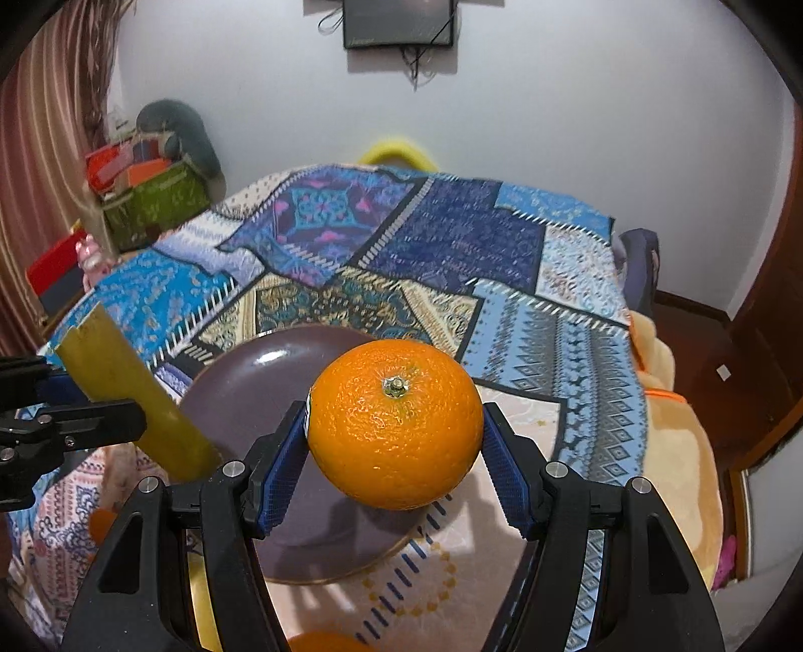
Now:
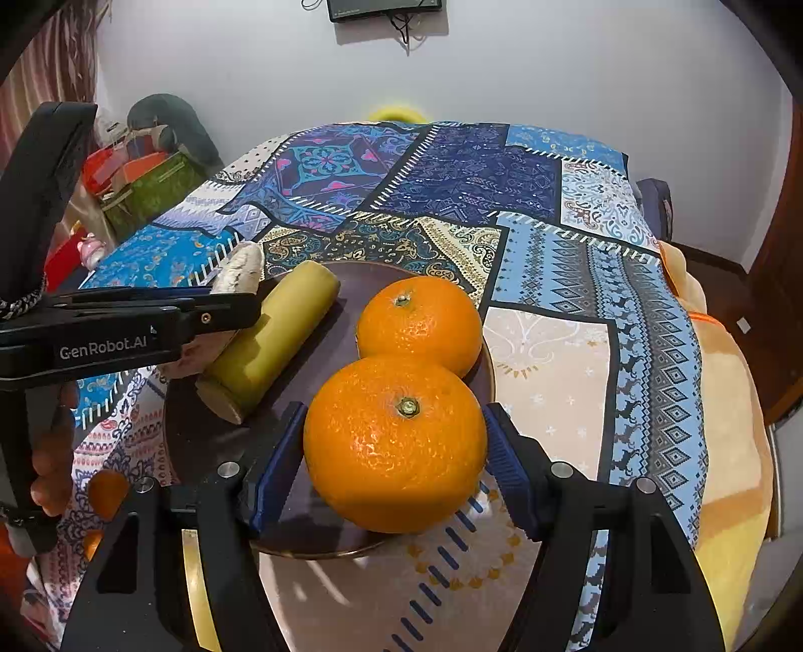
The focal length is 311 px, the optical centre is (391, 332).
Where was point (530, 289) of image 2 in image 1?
[494, 365]
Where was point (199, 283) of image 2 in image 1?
[195, 326]
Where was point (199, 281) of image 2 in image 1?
[195, 324]
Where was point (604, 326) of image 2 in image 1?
[556, 406]
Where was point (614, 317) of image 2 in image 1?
[567, 396]
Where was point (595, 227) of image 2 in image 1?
[569, 298]
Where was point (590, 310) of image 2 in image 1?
[547, 389]
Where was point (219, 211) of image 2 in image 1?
[216, 247]
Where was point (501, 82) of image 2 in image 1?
[502, 125]
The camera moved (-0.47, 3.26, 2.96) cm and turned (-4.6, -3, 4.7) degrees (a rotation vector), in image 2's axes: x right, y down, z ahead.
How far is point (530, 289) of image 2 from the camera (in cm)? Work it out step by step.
Match in image 1: (494, 365)
Lens distortion: too large to triangulate
Estimated depth ≈ 21.8 cm
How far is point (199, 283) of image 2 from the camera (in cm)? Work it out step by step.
Match in image 1: (195, 326)
Lens distortion: too large to triangulate
Estimated depth ≈ 25.4 cm
